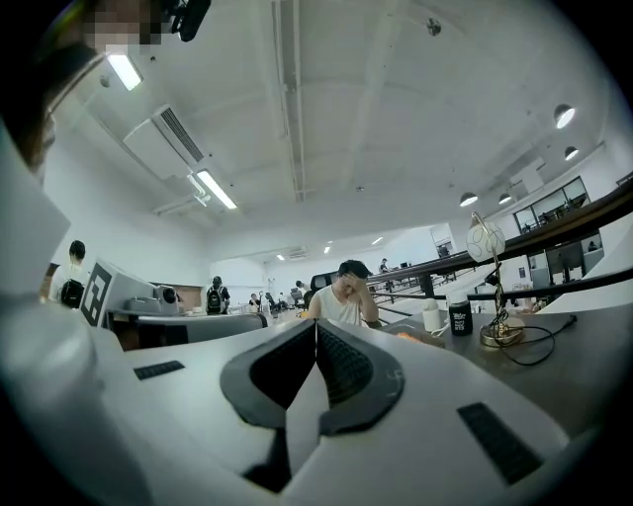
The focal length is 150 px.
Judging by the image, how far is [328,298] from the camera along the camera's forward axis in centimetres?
105.4

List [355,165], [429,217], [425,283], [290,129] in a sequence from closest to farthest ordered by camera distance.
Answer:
[425,283] < [290,129] < [355,165] < [429,217]

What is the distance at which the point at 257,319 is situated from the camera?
10.7cm

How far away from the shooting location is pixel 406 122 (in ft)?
6.684

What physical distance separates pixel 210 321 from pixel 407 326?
55.1 centimetres

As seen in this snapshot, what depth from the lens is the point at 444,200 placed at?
11.827 feet

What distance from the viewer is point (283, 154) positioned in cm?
246.4

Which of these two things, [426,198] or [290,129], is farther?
[426,198]

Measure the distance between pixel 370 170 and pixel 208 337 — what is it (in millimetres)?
3868

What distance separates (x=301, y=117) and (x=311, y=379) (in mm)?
2892

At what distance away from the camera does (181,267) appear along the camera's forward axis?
282.1cm

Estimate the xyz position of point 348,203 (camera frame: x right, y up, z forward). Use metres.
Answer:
(0.771, 1.201, 3.663)

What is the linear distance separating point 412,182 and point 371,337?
4907 mm

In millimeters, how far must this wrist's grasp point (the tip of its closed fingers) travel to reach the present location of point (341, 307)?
994

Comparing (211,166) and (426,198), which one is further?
(426,198)

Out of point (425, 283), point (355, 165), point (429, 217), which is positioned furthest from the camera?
point (429, 217)

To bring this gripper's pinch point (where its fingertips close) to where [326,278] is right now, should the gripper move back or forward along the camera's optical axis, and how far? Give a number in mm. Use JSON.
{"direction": "forward", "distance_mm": 1414}

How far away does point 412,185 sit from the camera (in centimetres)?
365.9

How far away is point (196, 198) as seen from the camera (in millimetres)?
2089

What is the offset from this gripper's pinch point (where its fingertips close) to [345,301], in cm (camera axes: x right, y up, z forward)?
(20.1, -31.3, 91.2)

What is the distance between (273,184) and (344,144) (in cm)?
171.2

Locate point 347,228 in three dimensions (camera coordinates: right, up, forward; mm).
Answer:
(724, 532, 3621)

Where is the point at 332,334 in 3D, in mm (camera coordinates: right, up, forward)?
(9, -54, 88)

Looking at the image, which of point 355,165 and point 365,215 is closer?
point 355,165

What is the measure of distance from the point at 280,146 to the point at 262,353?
9.817ft

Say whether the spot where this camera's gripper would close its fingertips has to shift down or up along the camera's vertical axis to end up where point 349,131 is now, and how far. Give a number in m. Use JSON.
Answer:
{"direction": "up", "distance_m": 2.186}

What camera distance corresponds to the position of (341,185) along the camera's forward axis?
353.6 centimetres
